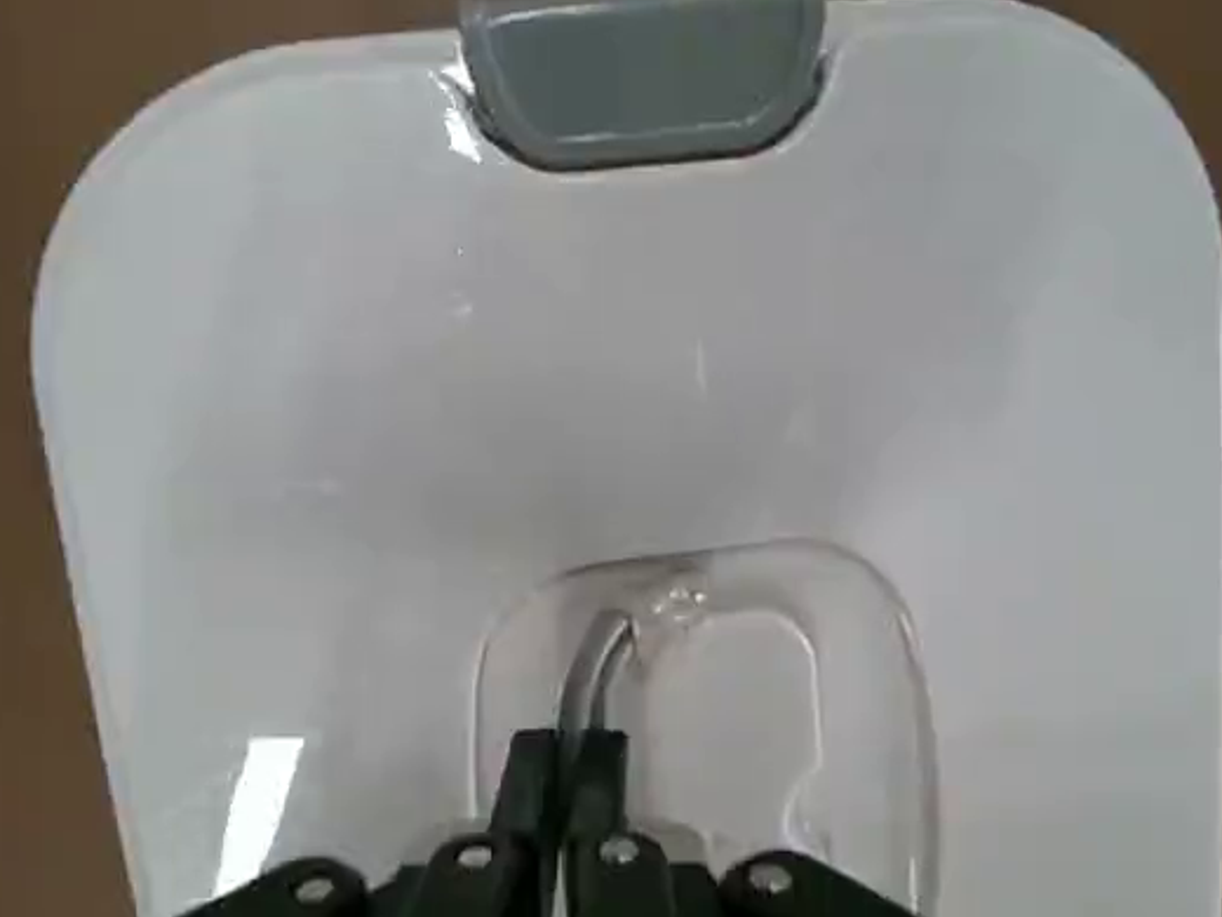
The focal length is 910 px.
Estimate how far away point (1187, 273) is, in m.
0.178
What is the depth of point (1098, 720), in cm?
19.3
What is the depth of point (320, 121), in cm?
15.5
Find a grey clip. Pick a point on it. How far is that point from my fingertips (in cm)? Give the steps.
Where the fingertips would meet: at (576, 769), depth ≈ 15.6 cm
Grey clip: at (600, 81), depth ≈ 15.7 cm
Ahead = object depth − fingertip depth = 15.7 − 15.6 = 0.1 cm
Right of the fingertips ≈ 0.4 cm
Down from the fingertips ≈ -11.8 cm
Total distance = √(ahead² + right² + down²) = √(0.1² + 0.4² + (-11.8)²) = 11.8 cm
